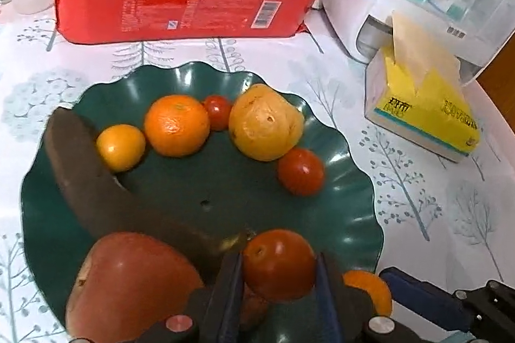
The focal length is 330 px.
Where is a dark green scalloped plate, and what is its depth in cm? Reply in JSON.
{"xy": [330, 211], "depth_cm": 24.7}
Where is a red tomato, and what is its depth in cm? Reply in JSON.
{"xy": [279, 264], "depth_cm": 11.3}
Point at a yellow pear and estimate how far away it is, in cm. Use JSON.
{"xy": [266, 122], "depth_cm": 22.2}
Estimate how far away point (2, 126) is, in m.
0.20
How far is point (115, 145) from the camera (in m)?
0.19
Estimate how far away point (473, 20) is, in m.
0.35
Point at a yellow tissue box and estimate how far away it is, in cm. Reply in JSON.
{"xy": [425, 113], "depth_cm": 31.9}
